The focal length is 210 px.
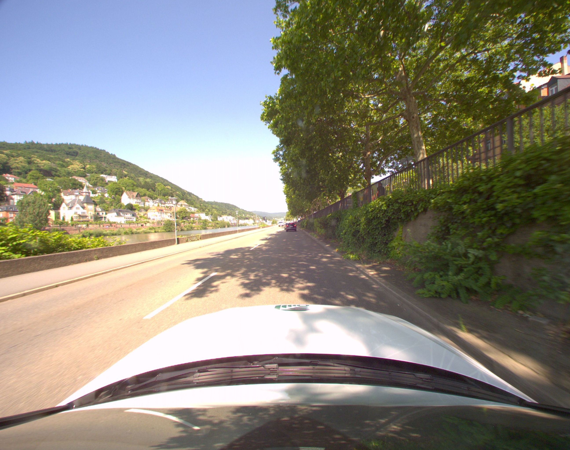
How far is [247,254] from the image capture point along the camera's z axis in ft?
34.4

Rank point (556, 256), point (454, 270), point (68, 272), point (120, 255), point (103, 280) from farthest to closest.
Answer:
point (120, 255) > point (68, 272) > point (103, 280) > point (454, 270) > point (556, 256)

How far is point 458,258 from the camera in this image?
141 inches

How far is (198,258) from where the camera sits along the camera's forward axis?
10080 millimetres

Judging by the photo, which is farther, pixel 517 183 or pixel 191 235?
pixel 191 235

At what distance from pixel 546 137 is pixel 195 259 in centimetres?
1090

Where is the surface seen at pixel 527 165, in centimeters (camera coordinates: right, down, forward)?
(290, -70, 259)

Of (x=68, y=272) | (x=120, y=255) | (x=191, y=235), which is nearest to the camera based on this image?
(x=68, y=272)

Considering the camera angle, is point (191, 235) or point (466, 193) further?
point (191, 235)

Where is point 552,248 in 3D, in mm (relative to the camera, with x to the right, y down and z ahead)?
(2817, 265, 2283)

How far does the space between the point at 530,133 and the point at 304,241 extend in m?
14.5

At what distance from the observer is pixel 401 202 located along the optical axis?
5.83 metres

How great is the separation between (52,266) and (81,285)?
446 cm

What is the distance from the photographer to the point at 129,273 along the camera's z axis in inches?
302

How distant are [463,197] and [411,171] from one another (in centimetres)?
268

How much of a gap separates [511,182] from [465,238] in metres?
1.48

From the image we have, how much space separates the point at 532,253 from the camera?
113 inches

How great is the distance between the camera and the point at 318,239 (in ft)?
58.4

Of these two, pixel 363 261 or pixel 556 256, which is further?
pixel 363 261

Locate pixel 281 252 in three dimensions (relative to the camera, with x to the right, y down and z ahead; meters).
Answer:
(-0.39, 1.44, 10.91)

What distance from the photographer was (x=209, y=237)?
25753 mm

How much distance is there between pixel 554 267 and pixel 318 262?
233 inches

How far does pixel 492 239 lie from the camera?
3.33 m
